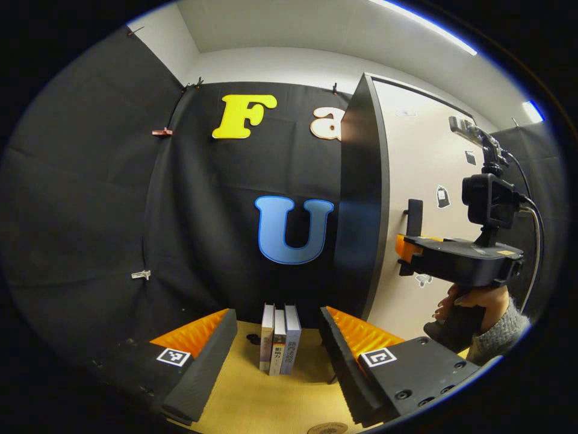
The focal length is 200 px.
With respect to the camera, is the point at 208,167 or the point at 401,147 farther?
the point at 208,167

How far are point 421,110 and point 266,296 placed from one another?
2.964ft

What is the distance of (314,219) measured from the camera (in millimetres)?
777

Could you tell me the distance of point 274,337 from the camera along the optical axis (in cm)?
38.2

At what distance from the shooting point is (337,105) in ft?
2.812

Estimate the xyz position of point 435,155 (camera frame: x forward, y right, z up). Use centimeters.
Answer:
(31.4, 32.5, 15.2)

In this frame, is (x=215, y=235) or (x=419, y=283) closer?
(x=419, y=283)

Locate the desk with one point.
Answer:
(261,400)

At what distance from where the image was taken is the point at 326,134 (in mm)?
826

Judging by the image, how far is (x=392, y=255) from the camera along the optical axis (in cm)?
31.1

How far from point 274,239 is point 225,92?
0.911 metres

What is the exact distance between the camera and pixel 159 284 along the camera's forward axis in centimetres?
67.8

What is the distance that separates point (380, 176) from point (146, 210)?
0.847 metres

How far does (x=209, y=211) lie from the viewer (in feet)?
2.419

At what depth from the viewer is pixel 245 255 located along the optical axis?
751 millimetres

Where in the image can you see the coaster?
(327,428)

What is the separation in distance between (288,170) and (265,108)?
396 mm

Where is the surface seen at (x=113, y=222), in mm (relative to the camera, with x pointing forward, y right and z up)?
(475, -623, -19)

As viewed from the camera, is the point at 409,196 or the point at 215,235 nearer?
the point at 409,196
